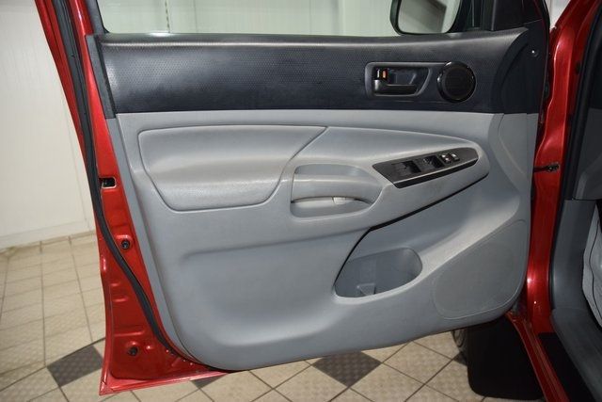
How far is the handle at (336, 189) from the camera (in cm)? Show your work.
Edge pixels: (292, 187), (381, 189)
Physical span: about 19.0 cm
Apparent span = sqrt((381 - 292)^2 + (189 - 187)^2) = 89 px
Focal length: about 450 px
Distance from the camera = focal length * physical span / apparent span = 450 * 19.0 / 89 = 96.1 cm
